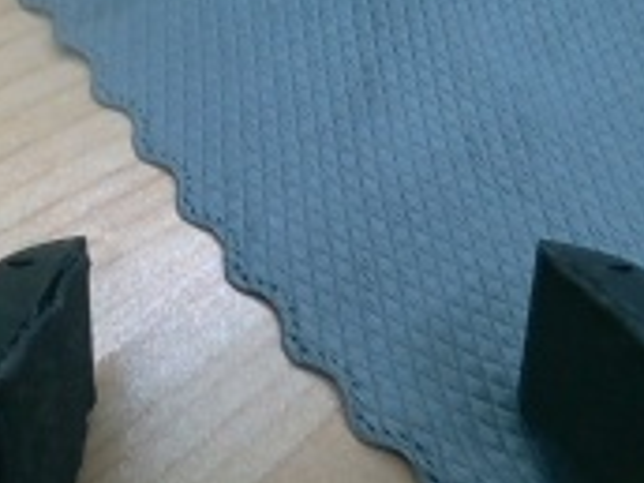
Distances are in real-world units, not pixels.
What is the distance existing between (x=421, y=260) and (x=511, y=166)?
0.076 feet

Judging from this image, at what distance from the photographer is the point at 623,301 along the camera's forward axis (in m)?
0.080

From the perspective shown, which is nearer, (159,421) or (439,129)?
(159,421)

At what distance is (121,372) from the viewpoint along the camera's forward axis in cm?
10.5

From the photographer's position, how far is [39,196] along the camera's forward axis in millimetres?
118

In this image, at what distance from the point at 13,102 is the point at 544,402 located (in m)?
0.091

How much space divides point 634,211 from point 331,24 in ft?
0.190

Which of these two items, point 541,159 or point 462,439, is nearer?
point 462,439

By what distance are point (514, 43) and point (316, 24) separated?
0.112 ft

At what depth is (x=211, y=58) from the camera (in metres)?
0.136

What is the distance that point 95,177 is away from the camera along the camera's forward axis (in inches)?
4.77

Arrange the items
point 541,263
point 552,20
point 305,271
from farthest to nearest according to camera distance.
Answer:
1. point 552,20
2. point 305,271
3. point 541,263

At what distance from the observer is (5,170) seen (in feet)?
0.394

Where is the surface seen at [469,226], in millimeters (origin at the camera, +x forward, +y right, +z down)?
(123, 21, -2)

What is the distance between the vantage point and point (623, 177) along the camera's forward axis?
0.426ft

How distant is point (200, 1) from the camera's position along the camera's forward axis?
0.467 feet

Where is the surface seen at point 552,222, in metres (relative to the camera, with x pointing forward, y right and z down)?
(0.124, 0.034, -0.003)
